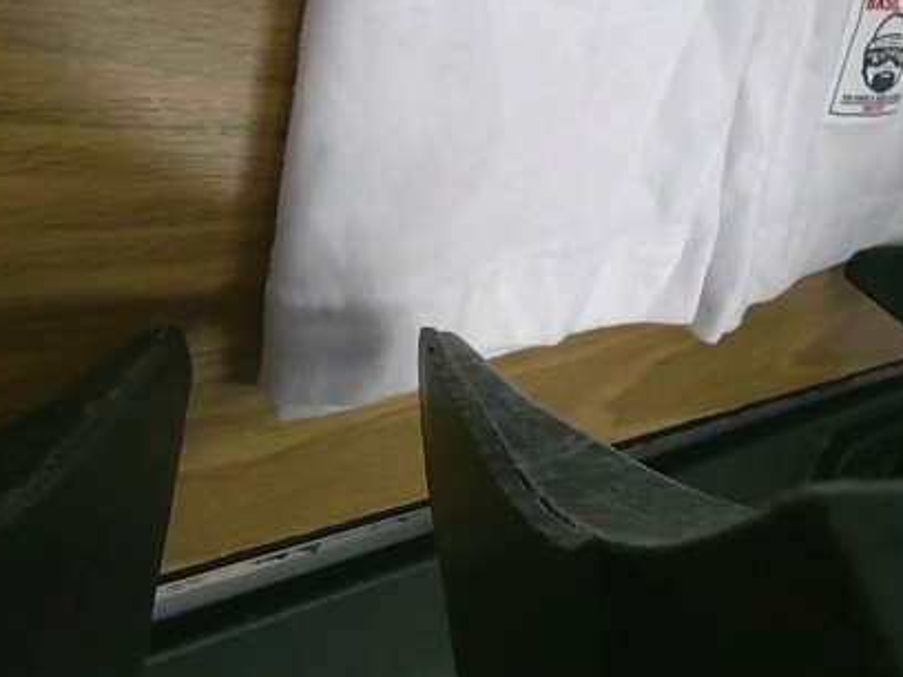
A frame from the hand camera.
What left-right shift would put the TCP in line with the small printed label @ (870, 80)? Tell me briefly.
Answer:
Maybe 6.2 inches to the right.
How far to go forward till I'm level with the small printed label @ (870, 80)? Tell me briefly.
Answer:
About 4.2 inches.
